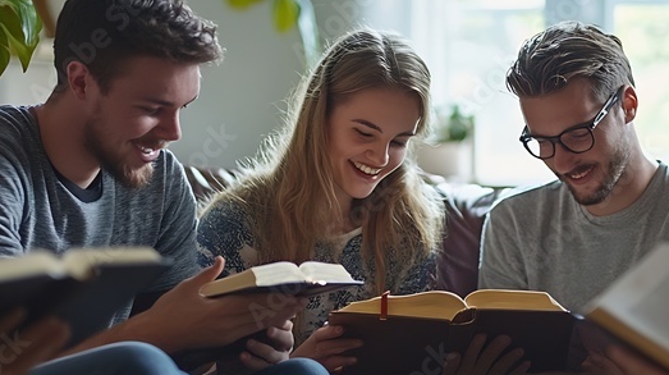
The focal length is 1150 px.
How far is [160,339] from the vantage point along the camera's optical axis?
1864mm

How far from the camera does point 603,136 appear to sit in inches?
84.5

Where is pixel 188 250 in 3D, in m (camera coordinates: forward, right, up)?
(2.25, -0.28, -0.12)

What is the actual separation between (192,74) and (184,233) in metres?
0.32

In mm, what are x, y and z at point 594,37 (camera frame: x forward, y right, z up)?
(2238, 512, 296)

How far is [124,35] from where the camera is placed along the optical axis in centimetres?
207

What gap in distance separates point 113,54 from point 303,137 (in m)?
0.44

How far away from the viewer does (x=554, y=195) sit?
237 centimetres

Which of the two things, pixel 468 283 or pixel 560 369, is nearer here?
pixel 560 369

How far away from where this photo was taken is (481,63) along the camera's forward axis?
3.86 meters

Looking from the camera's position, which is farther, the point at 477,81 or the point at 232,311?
the point at 477,81

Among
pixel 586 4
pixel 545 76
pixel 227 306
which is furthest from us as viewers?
pixel 586 4

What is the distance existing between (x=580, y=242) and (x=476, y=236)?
31 centimetres

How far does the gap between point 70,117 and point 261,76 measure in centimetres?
191

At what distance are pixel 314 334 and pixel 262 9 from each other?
2.12 meters

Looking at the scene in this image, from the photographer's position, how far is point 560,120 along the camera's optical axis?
2.16m

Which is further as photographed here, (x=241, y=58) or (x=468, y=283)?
(x=241, y=58)

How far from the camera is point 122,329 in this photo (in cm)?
194

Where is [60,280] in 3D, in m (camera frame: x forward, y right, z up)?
(1.30, -0.30, -0.10)

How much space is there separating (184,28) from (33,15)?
69 centimetres

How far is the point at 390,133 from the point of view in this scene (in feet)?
7.40

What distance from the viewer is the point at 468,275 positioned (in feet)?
8.10

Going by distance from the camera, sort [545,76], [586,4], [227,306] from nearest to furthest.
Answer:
1. [227,306]
2. [545,76]
3. [586,4]
